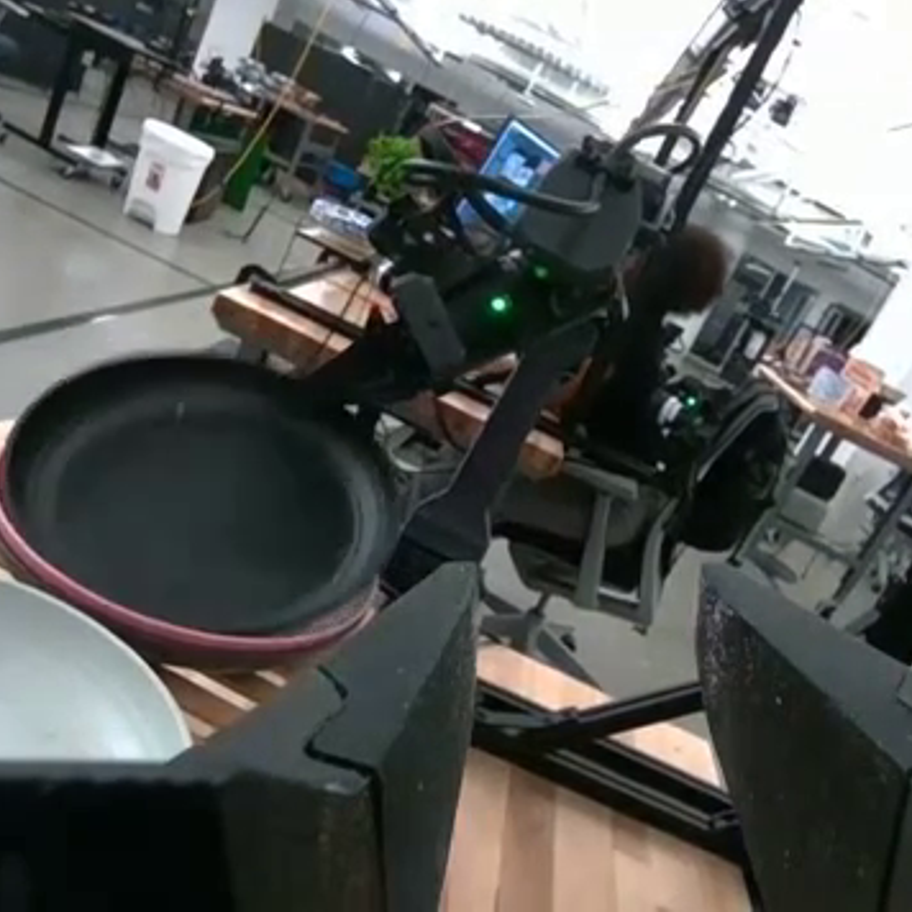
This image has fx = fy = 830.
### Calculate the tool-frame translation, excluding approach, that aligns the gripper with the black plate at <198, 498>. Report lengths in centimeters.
The gripper should go 19.5 centimeters to the left and 12.5 centimeters down.

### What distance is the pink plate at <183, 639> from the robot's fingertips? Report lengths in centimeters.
Looks like 30.5 centimeters.

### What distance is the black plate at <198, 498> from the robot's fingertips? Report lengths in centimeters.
Looks like 40.5 centimeters.

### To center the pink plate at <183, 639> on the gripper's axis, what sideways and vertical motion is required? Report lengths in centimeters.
The alignment correction needed for the pink plate at <183, 639> in the gripper frame is 16.0 centimeters to the left and 14.3 centimeters down.

